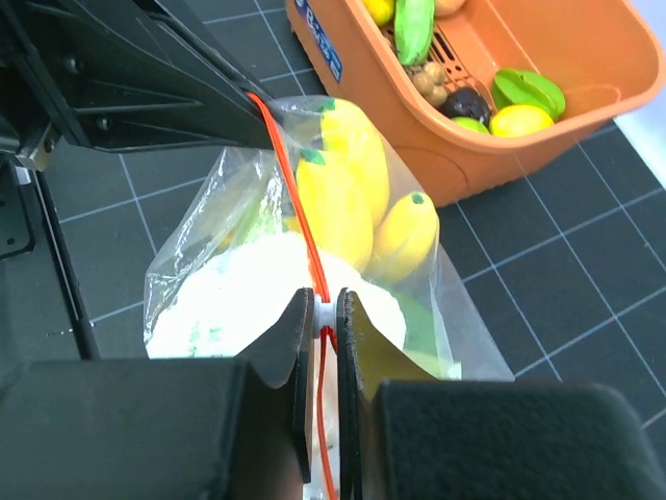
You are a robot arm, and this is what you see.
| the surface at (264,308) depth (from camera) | 158 millimeters. |
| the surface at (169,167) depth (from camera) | 423 millimeters. |
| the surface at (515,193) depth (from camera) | 493 millimeters. |
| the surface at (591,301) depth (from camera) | 460 millimeters. |
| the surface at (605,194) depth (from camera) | 519 millimeters. |
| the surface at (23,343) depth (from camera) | 341 millimeters. |
